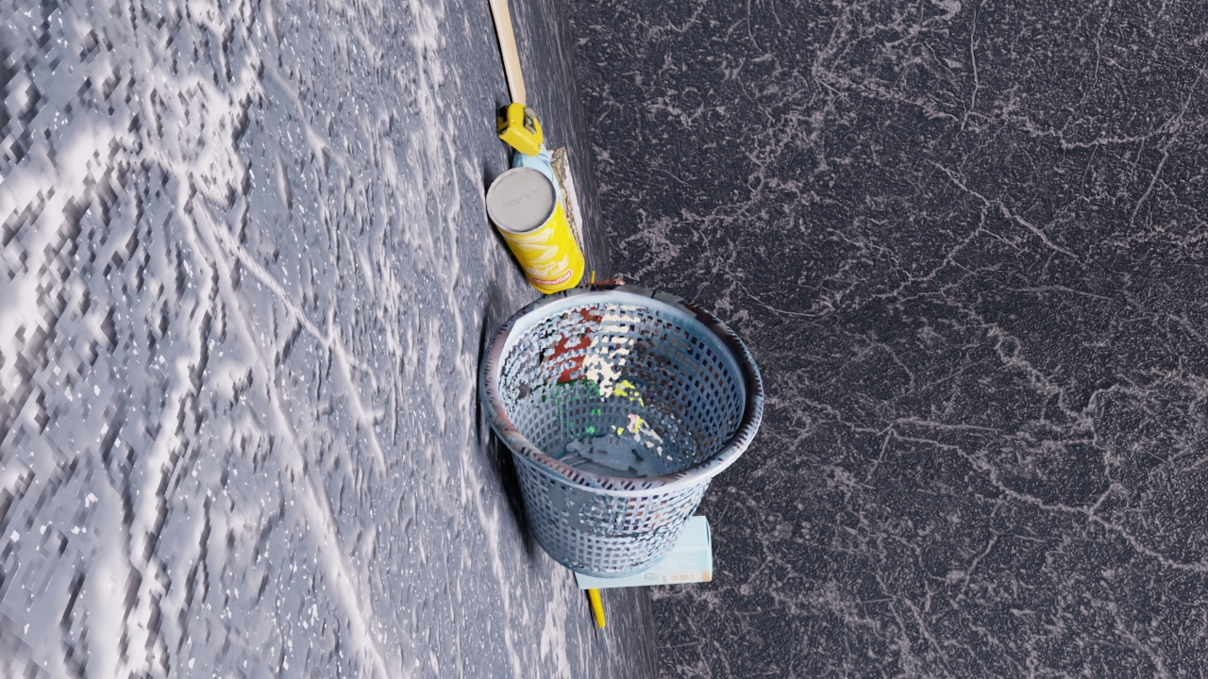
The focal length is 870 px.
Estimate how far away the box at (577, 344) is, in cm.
109.2
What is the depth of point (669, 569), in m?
1.053
